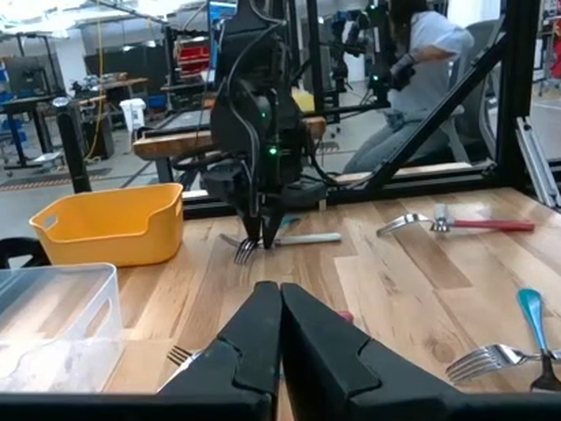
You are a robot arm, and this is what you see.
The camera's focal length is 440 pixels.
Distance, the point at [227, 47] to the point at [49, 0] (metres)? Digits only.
4.748

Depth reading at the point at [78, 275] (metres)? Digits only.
0.433

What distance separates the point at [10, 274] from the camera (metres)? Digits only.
0.427

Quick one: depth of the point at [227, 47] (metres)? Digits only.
0.525

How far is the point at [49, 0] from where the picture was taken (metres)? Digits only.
4.261

